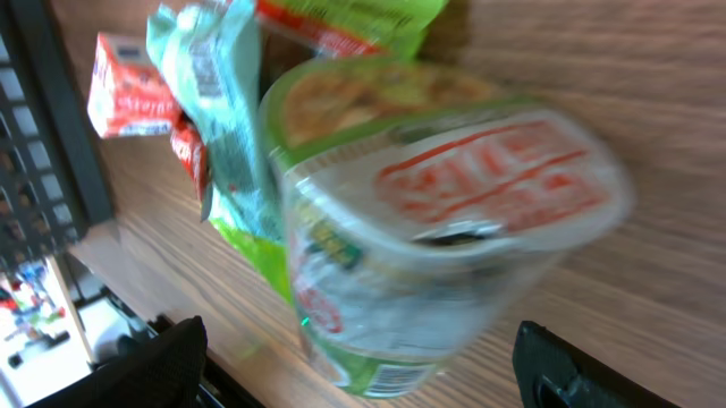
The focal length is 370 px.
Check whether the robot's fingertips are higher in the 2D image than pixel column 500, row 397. yes
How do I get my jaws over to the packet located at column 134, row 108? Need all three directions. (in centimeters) 14.7 left, then 2.9 up, then 16.9 forward
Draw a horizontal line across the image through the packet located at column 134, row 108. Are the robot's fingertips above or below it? below
